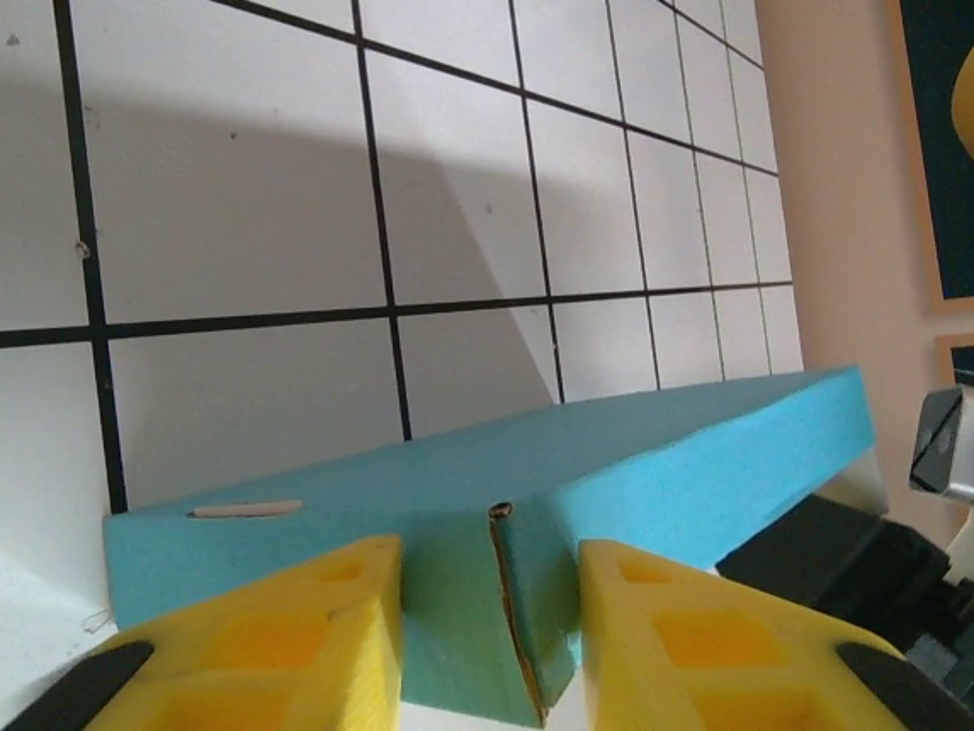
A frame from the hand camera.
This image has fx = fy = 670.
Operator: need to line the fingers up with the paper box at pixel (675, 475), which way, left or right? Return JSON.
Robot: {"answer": "right"}
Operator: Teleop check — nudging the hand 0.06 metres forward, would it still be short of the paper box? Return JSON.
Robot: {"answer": false}
